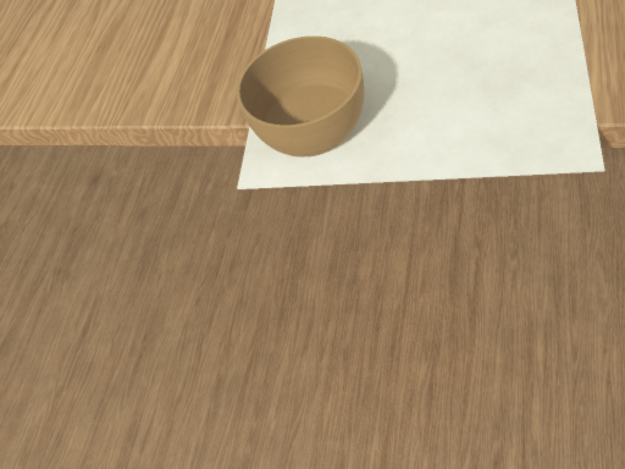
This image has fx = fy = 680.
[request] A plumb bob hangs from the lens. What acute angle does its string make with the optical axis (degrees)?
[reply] 36 deg
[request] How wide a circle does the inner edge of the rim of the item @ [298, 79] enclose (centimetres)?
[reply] 10.2 centimetres
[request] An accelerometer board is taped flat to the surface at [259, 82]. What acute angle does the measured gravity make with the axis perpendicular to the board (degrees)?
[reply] 82 deg
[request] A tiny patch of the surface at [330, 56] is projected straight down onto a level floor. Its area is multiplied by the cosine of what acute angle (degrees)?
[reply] 84 deg
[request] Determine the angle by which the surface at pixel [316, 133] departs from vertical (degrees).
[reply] 4 deg
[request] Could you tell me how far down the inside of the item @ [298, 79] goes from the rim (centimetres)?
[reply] 4.7 centimetres
